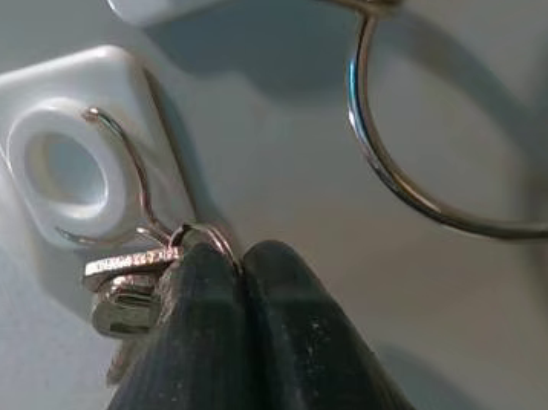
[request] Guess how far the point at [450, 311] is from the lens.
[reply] 102 mm
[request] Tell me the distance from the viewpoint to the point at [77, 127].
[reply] 114 mm
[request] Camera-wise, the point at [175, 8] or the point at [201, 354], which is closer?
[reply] the point at [201, 354]
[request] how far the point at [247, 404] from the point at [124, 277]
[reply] 64 mm
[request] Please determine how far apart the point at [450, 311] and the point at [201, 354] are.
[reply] 51 mm
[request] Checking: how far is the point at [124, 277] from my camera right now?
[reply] 121 mm
